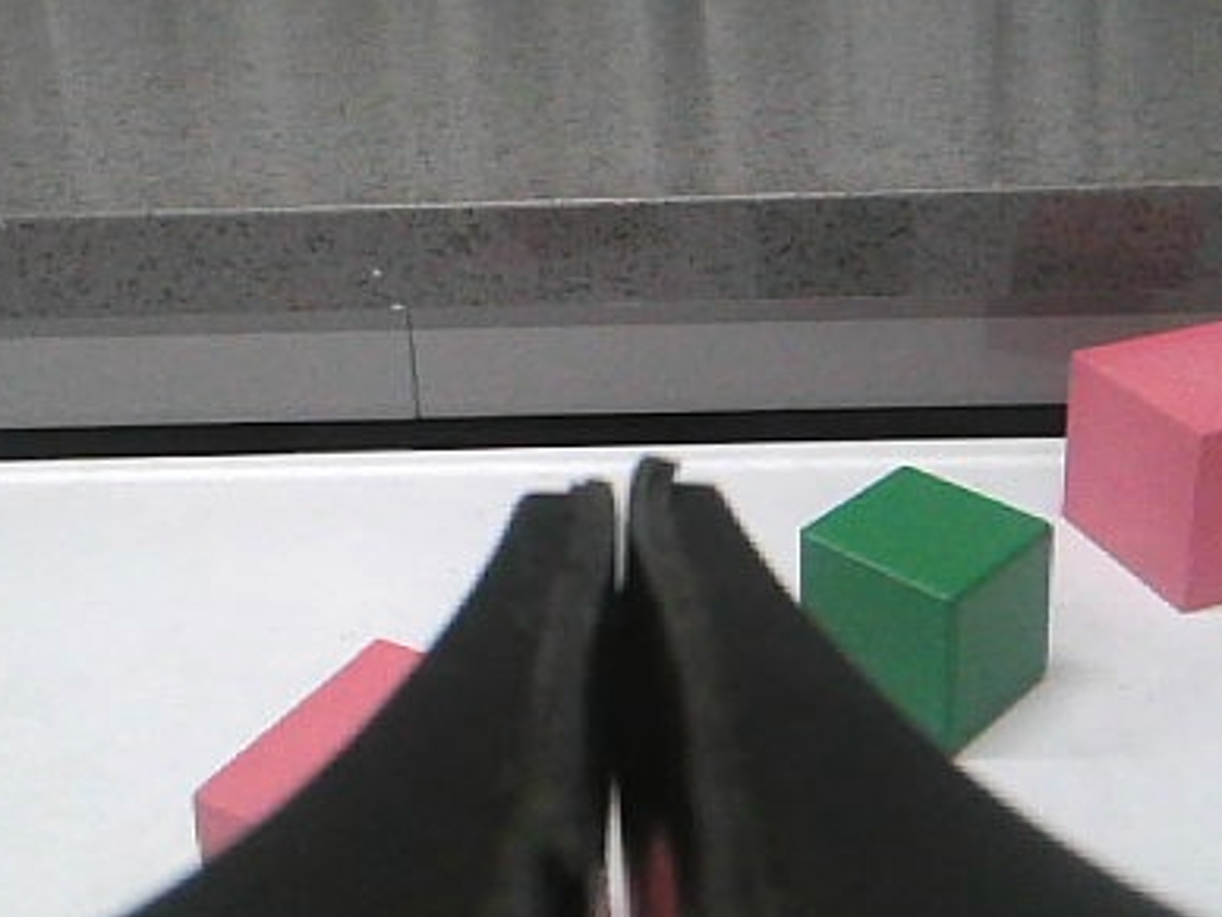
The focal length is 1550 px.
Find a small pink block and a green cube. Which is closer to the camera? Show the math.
Small pink block: at (1214, 474), depth ≈ 44.1 cm
Green cube: at (924, 575), depth ≈ 39.4 cm
Comparison: 39.4 < 44.1
Closer to the camera: green cube
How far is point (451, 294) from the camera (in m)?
0.545
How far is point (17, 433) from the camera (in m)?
0.577
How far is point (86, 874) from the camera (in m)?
0.378
